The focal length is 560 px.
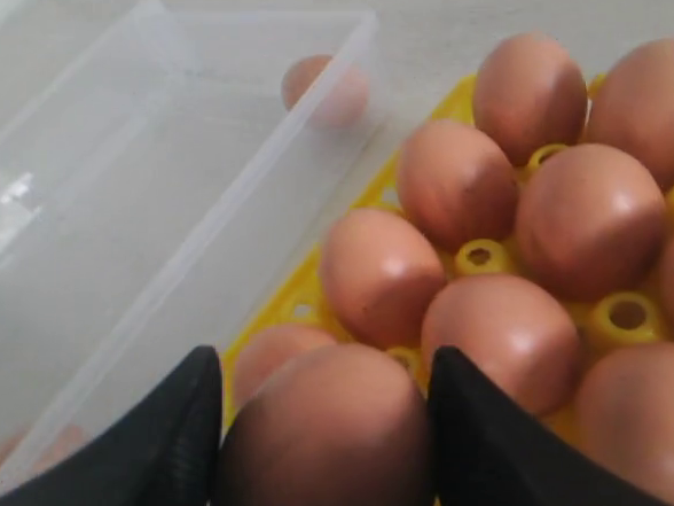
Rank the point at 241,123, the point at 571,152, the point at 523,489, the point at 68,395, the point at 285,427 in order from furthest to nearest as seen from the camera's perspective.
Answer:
the point at 241,123, the point at 68,395, the point at 571,152, the point at 285,427, the point at 523,489

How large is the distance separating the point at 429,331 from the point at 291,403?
73 millimetres

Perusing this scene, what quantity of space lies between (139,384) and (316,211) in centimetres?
12.6

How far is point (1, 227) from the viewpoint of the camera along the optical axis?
408 mm

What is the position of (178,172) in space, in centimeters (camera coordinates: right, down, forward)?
(-11.0, -5.6, 39.0)

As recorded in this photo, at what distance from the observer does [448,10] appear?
38.5 cm

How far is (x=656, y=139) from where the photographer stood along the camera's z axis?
0.592ft

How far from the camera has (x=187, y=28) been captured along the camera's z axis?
0.396 m

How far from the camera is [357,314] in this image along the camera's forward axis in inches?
7.44

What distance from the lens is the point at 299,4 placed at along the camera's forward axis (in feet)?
1.600

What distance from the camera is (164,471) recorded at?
8.2 cm

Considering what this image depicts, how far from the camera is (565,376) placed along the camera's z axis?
0.508 ft

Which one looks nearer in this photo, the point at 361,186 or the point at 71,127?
the point at 361,186

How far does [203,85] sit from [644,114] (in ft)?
1.132

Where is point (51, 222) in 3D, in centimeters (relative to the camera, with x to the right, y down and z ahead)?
(-21.0, -2.3, 41.6)

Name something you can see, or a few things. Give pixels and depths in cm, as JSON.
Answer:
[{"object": "brown egg", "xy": [326, 445], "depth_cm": 9.7}]

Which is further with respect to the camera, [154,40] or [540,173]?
[154,40]

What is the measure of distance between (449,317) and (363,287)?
3.5cm
